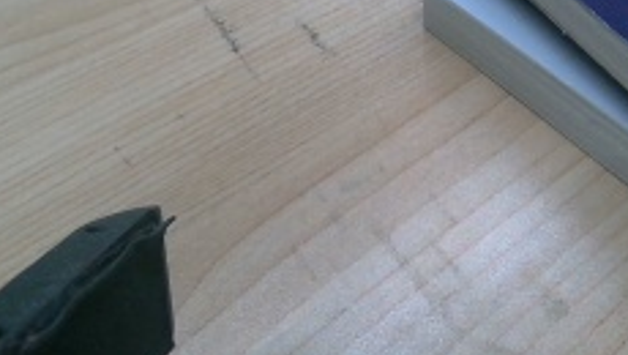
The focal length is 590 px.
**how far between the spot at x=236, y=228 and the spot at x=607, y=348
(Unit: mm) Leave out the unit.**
90

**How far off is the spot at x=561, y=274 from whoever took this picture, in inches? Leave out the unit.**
5.1

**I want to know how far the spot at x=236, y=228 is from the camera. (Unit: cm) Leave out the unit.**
14.9

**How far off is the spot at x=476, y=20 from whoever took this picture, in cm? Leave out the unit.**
15.0

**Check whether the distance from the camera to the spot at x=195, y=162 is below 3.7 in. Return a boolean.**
false

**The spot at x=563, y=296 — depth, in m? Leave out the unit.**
0.128

